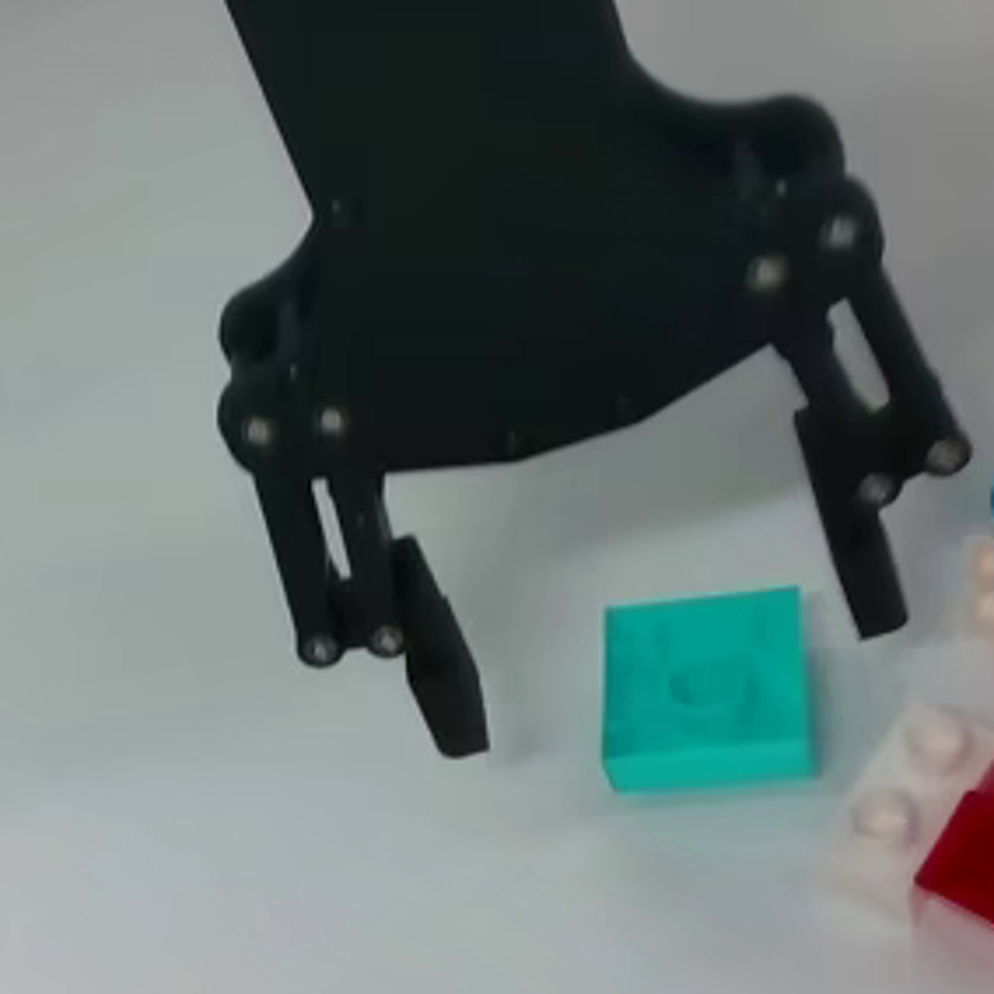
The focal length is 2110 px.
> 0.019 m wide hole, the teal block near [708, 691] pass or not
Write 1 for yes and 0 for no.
0
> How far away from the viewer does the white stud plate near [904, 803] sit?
Approximately 0.315 m.
